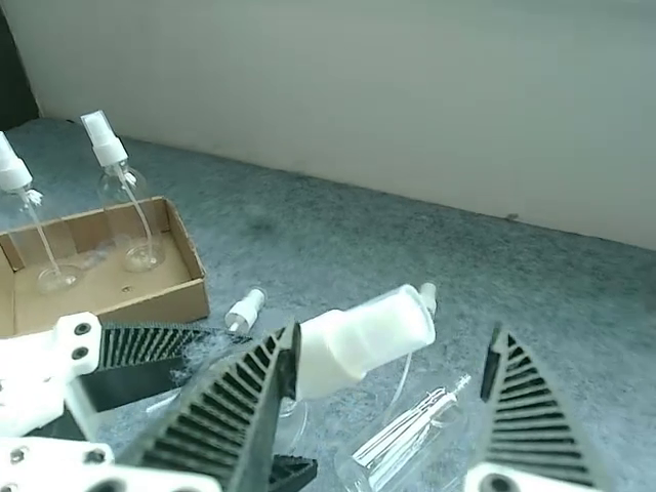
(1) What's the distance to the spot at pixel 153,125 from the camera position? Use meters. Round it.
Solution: about 0.66 m
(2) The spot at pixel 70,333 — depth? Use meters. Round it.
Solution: about 0.16 m
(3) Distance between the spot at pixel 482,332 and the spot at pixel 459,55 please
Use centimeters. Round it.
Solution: about 27 cm
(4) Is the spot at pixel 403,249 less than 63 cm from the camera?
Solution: yes
